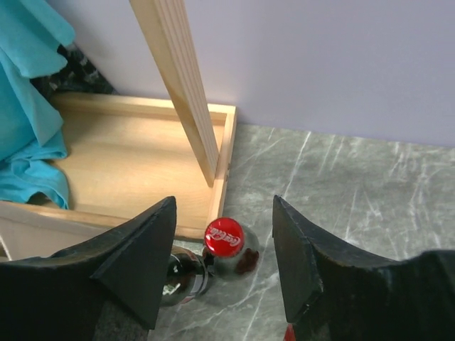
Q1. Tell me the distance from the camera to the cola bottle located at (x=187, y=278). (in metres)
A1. 0.269

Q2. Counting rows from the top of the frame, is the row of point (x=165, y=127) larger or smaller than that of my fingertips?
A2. smaller

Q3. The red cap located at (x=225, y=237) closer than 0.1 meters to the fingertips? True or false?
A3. true

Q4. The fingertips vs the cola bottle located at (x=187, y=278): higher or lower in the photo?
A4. higher

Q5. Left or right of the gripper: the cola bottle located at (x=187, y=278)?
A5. left

